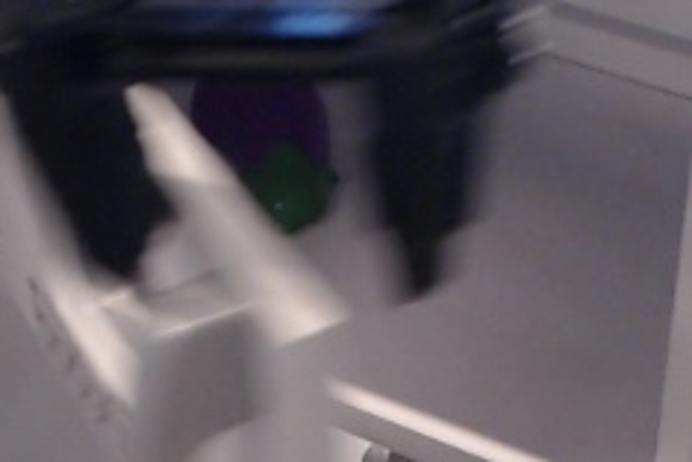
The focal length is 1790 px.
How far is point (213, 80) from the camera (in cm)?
30.6
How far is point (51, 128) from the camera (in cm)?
31.1
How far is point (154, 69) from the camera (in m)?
0.31
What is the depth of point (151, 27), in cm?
30.3
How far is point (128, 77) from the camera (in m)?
0.31
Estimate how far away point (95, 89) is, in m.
0.32
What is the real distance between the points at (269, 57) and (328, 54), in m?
0.01
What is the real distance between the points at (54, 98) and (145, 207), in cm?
3.8
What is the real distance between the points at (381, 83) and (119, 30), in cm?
5.0
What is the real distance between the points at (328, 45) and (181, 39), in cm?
2.6
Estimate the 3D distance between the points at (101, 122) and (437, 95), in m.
0.07
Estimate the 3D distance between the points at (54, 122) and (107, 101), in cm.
1.4
